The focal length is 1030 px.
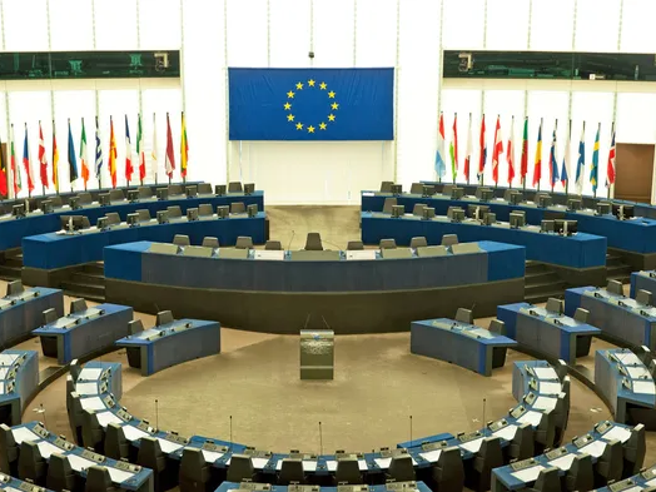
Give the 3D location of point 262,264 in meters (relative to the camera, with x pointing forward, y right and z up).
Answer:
(21.62, -1.39, -0.40)

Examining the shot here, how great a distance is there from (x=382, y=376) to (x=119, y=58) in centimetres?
1674

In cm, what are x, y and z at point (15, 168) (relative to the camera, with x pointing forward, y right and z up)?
(2686, -822, 204)

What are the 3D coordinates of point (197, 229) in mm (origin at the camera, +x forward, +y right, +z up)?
(25763, -3293, 410)

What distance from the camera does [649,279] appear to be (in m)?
21.7

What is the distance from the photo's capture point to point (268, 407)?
17705mm

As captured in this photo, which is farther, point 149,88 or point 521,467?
point 149,88

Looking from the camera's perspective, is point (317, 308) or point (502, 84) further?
point (502, 84)

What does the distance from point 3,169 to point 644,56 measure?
19.0 meters

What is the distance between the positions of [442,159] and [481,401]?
1257cm

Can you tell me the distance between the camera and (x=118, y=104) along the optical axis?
1277 inches

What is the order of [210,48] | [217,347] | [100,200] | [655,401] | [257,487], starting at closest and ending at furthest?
[257,487] < [655,401] < [217,347] < [100,200] < [210,48]

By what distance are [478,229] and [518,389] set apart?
7.89 meters

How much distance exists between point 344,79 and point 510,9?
562cm

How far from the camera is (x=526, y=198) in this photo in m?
28.9

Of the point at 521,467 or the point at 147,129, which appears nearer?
the point at 521,467

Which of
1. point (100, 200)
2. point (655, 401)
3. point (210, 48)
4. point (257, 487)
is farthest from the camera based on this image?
point (210, 48)

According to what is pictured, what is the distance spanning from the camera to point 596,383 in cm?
1833

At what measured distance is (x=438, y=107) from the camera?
106 ft

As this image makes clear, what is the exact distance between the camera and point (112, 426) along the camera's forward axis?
14.6 metres

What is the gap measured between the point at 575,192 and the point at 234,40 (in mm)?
11617

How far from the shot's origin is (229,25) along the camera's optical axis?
3199cm

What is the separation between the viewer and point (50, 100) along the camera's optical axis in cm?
3196
